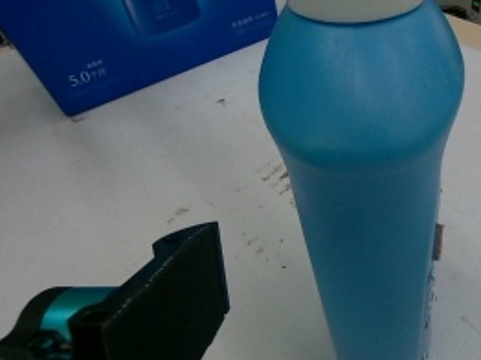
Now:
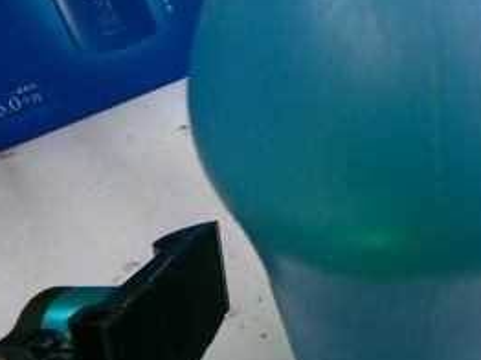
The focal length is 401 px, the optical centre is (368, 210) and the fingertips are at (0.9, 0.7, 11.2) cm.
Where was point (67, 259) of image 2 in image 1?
[131, 204]
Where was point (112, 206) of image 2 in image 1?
[165, 164]
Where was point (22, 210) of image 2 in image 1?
[94, 165]
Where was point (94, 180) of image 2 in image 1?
[149, 143]
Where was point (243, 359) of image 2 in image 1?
[268, 283]
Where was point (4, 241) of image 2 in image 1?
[83, 188]
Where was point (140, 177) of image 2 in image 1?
[186, 142]
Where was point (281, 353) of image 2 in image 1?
[297, 280]
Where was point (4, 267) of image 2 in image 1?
[85, 207]
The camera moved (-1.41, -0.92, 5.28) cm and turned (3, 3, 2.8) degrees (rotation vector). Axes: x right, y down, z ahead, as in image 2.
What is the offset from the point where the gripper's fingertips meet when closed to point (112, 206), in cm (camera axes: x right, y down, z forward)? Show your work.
Same point in image 1: (165, 164)
Lens distortion: small
Without the rotation = (165, 164) rotated by (-3, -3, -2.8) degrees = (137, 195)
Shift in x = 137 - 112 = 25 px
Pixels from centre = 137 - 368 = -231 px
Depth = (focal length * move right - pixels from centre * move ahead) / shift = (401 * (-1.41) - (-231) * 5.28) / 25 = (-565.41 - (-1219.68)) / 25 = 654.27 / 25 = 26.2 cm
Right of the camera ≈ -16.9 cm
Down from the camera ≈ -0.3 cm
Offset = (right, down, depth) - fingertips = (-16.9, -0.3, 26.2) - (0.9, 0.7, 11.2) = (-17.8, -1.0, 15.0) cm
Would the fingertips close on that exact spot? no
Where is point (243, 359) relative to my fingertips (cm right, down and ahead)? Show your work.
Same point in image 1: (268, 283)
Lens distortion: small
Without the rotation = (268, 283) rotated by (-3, -3, -2.8) degrees = (248, 312)
Shift in y = 312 - 359 = -47 px
Pixels from centre = 312 - 210 = 102 px
Depth = (focal length * move down - pixels from centre * move ahead) / shift = (401 * (-0.92) - 102 * 5.28) / (-47) = (-368.92 - 538.56) / (-47) = -907.48 / (-47) = 19.3 cm
Right of the camera = (x - centre x) * depth / focal length = (243 - 368) * 19.3 / 401 = -6.0 cm
Down from the camera = (y - centre y) * depth / focal length = (359 - 210) * 19.3 / 401 = 7.2 cm
Offset = (right, down, depth) - fingertips = (-6.0, 7.2, 19.3) - (0.9, 0.7, 11.2) = (-6.9, 6.5, 8.1) cm
Would the fingertips close on that exact spot? no
